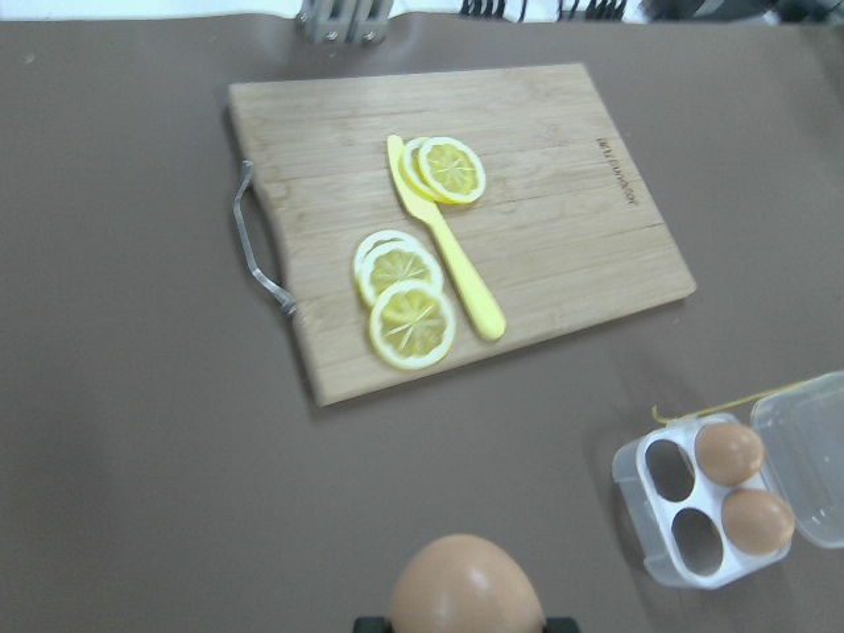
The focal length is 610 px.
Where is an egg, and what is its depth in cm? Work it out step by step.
Location: (462, 586)
Endpoints: (397, 583), (530, 583)
Size in the image = 530 - 397 = 133 px
Physical size ≈ 3.5 cm
Distance from the camera = focal length × physical size / size in the image = 610 × 3.5 / 133 = 16.1 cm
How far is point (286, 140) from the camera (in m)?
0.435
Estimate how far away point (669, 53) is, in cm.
65.7
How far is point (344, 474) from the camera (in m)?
0.372
